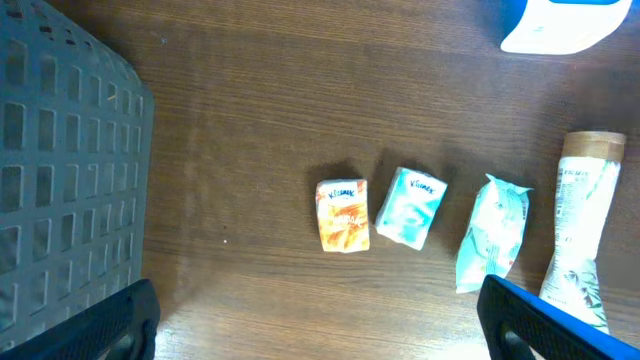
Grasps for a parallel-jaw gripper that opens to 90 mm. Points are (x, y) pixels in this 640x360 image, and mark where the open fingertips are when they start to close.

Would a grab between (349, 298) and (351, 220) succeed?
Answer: No

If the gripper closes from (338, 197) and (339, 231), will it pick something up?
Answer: No

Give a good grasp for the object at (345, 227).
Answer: [[335, 253], [342, 174]]

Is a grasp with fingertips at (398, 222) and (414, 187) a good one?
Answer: No

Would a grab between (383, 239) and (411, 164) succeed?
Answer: Yes

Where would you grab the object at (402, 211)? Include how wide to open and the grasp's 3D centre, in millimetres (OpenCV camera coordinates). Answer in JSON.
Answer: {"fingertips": [[375, 192], [437, 217]], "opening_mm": 73, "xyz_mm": [94, 27, 362]}

